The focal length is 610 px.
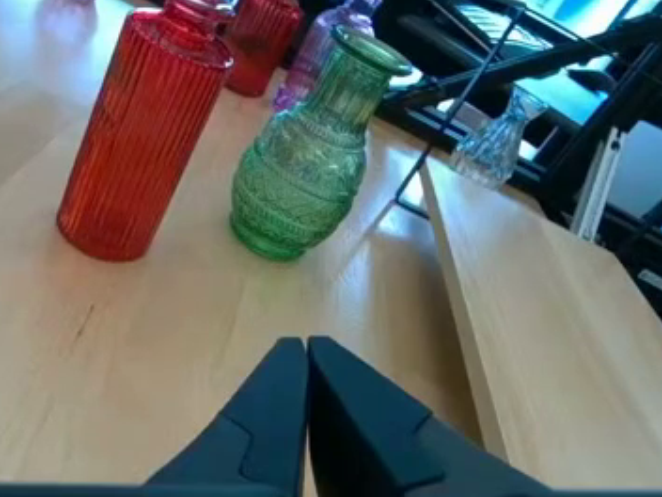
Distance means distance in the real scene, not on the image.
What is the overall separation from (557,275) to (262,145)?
242 millimetres

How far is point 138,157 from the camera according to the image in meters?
0.27

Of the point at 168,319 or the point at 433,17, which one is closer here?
the point at 168,319

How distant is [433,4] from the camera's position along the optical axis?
41.91 inches

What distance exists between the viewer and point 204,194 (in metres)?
0.40

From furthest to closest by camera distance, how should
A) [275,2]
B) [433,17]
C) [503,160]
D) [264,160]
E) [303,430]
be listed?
1. [433,17]
2. [503,160]
3. [275,2]
4. [264,160]
5. [303,430]

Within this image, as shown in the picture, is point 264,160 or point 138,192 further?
point 264,160

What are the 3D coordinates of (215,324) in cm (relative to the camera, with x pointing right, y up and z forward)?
(-5.9, -3.9, 30.3)

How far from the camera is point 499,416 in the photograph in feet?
0.94

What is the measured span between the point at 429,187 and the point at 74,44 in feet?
1.01

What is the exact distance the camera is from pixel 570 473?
0.915 ft

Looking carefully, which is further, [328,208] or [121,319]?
[328,208]

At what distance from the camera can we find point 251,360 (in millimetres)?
297

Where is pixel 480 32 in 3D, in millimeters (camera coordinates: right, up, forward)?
(244, 359, 1061)

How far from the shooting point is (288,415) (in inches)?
2.89

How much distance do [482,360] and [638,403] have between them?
11.1 cm

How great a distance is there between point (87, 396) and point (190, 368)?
5.3 centimetres

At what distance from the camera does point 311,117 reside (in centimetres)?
34.4

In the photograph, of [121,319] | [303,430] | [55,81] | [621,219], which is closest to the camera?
[303,430]

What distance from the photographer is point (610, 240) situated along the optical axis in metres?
0.82

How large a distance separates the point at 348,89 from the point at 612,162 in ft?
1.62

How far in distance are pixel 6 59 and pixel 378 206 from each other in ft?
1.01

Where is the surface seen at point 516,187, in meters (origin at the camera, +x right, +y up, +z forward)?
(0.222, 0.075, 0.785)
